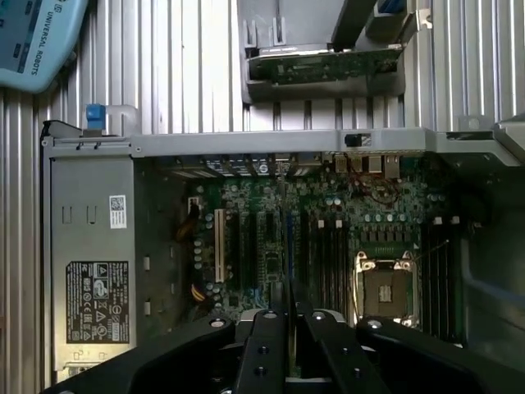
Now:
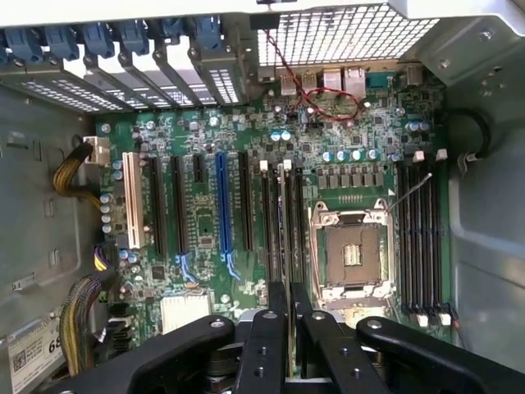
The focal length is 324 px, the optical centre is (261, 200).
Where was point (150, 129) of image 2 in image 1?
[234, 191]
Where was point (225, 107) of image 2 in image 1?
[291, 177]
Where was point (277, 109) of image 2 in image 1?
[332, 182]
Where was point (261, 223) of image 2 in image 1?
[315, 266]
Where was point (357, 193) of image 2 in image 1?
[389, 246]
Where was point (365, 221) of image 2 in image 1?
[395, 267]
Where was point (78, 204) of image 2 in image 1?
[181, 248]
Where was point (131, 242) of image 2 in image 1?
[217, 277]
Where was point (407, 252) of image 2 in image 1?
[427, 293]
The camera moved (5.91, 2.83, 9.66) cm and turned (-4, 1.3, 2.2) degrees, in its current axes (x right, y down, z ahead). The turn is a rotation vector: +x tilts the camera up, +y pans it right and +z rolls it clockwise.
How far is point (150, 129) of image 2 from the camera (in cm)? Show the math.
Match in image 1: (234, 191)
Lens distortion: small
Without the rotation = (234, 191) rotated by (4, -1.3, -2.2) degrees = (226, 169)
Shift in x = 226 - 150 = 76 px
Pixels from centre = 226 - 261 = -35 px
Depth = (focal length × move right - pixels from centre × move ahead) / shift = (324 × 5.91 - (-35) × 9.66) / 76 = (1914.84 - (-338.1)) / 76 = 2252.94 / 76 = 29.6 cm
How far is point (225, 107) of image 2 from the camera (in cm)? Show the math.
Match in image 1: (291, 177)
Lens distortion: small
Without the rotation = (291, 177) rotated by (4, -1.3, -2.2) degrees = (282, 153)
Shift in x = 282 - 225 = 57 px
Pixels from centre = 282 - 261 = 21 px
Depth = (focal length × move right - pixels from centre × move ahead) / shift = (324 × 5.91 - 21 × 9.66) / 57 = (1914.84 - 202.86) / 57 = 1711.98 / 57 = 30.0 cm
